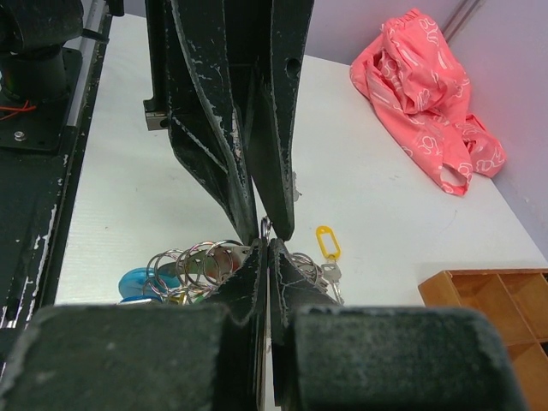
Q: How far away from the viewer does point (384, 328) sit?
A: About 0.032 metres
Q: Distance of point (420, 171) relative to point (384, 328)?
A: About 0.608 metres
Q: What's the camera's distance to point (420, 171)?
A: About 0.583 metres
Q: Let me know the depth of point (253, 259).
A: About 0.114 metres
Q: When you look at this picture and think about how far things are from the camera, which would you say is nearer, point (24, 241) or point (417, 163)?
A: Point (24, 241)
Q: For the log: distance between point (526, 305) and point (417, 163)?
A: About 0.268 metres
